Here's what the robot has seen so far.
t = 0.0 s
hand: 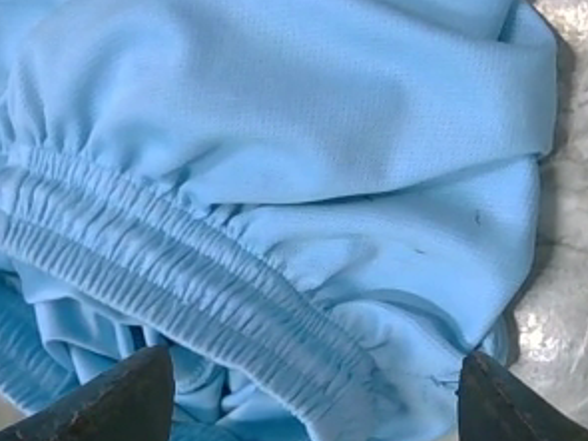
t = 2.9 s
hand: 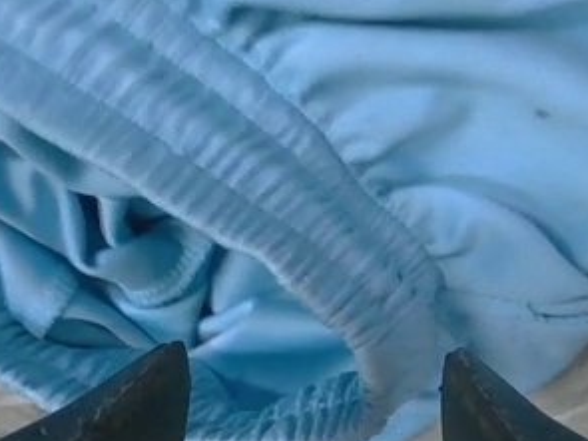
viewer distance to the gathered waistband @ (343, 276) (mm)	168
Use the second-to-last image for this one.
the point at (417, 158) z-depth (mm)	257
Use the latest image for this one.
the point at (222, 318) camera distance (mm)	237
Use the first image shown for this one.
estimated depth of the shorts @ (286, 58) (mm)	255
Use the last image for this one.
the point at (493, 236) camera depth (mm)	183
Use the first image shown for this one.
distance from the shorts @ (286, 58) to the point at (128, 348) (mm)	140
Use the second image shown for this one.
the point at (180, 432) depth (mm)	146
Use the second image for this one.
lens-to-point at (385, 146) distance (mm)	189
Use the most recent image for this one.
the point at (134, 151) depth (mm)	176
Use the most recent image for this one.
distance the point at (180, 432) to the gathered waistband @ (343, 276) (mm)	48
